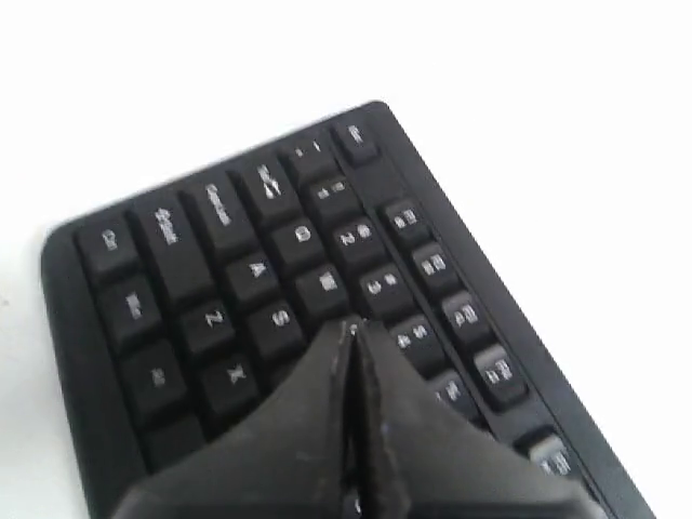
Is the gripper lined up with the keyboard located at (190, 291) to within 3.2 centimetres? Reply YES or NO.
NO
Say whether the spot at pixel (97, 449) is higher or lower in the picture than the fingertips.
lower
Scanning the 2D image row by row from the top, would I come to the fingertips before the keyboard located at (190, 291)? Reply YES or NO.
NO
